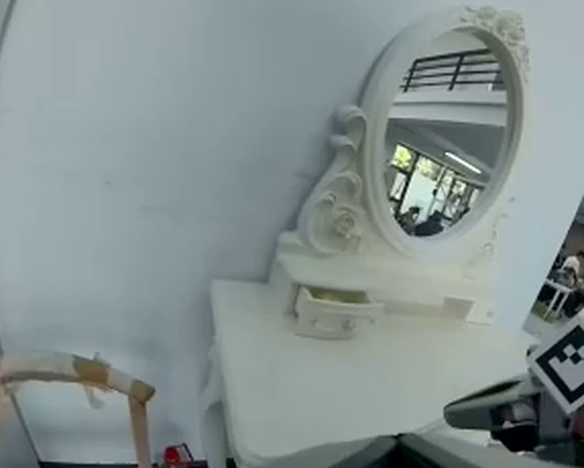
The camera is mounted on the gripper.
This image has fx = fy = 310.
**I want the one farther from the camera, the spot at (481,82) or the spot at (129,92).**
the spot at (481,82)

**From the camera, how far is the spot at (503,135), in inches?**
~36.5 inches

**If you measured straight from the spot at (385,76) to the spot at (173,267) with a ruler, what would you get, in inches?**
~24.9 inches

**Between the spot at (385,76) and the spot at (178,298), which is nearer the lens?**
the spot at (385,76)

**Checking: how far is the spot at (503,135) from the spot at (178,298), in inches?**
~45.3 inches

